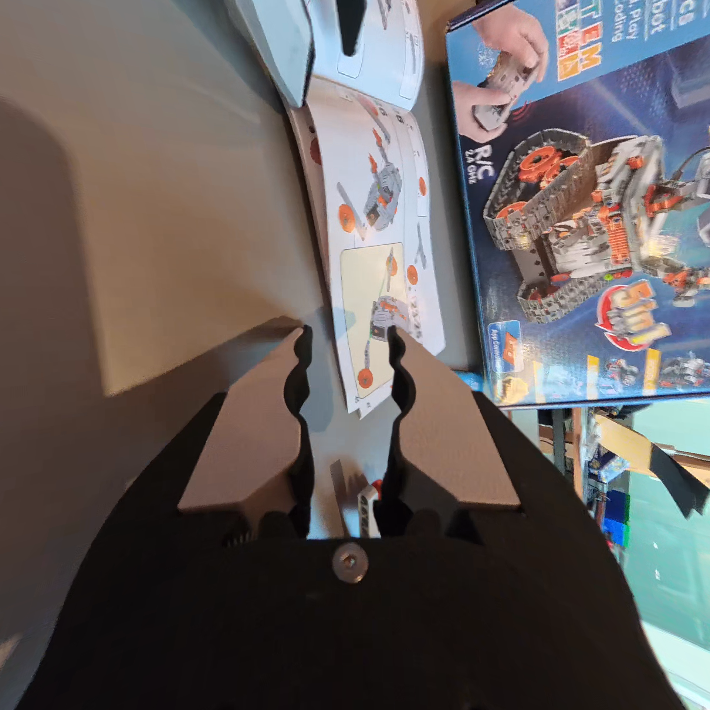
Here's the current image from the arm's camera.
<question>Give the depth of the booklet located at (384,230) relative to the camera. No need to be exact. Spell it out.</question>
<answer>eight inches</answer>
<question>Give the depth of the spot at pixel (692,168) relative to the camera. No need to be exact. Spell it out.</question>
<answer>eight inches</answer>
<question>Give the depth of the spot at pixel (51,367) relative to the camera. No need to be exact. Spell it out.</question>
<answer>three inches</answer>
